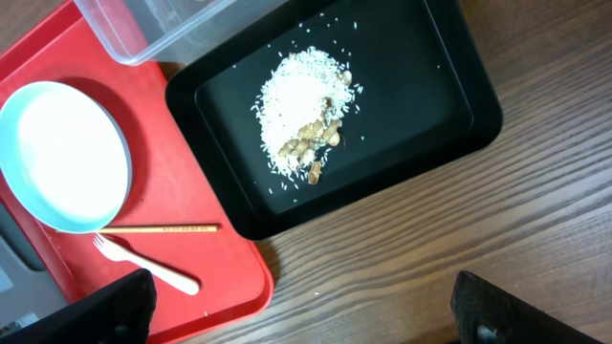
**In the left-right direction, how far is the white fork at (x=116, y=252) from the fingers? I need it in mm. Format: JSON Use signs: + is right.**
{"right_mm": -248}

**Need the left-right offset of the black tray at (x=427, y=119) wrt the fingertips. I need it in mm. Format: JSON Count right as positive.**
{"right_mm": 119}

**What advance is still needed to bring the fingertips level with the round plate at (x=64, y=154)? I need it in mm. Format: JSON**
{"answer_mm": 286}

**To grab the round plate at (x=64, y=154), do I steer left or right? Format: JSON**
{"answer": "left"}

